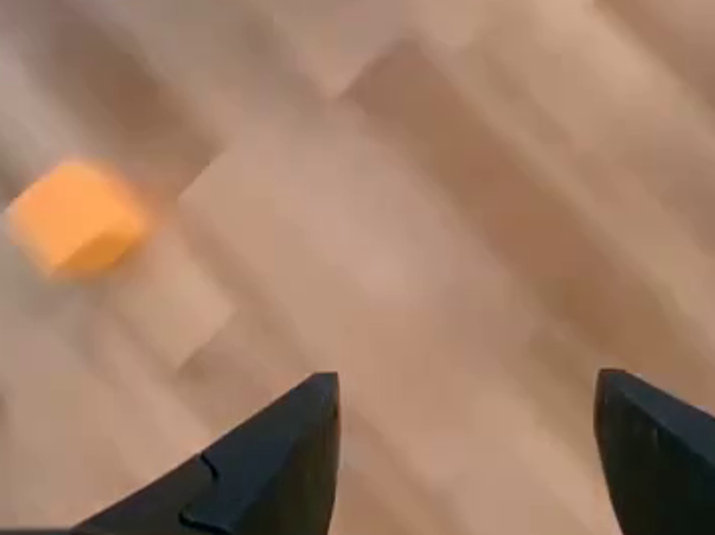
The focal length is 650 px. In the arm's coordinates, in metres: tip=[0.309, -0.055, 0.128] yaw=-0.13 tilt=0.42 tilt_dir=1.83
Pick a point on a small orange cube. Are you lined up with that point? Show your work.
Small orange cube: pixel (74, 216)
Where the gripper would land: (504, 347)
Error right in the image: about -0.152 m
Error up in the image: about 0.048 m
Image right, in the arm's axes = (cos(yaw), sin(yaw)) = (cos(-0.13), sin(-0.13)) = (0.992, -0.130)
Image up, in the arm's axes = (-sin(yaw), cos(yaw)) = (0.130, 0.992)
Move = error right * image right + error up * image up = -0.152 * (0.992, -0.130) + 0.048 * (0.130, 0.992) = (-0.145, 0.067) m
Goal = tip + move = (0.309, -0.055) + (-0.145, 0.067) = (0.164, 0.012) m
Length of the move = sqrt((-0.145)^2 + 0.067^2) = 0.160 m
Lined up (within 0.02 m)? 0.160 >= 0.02, so no
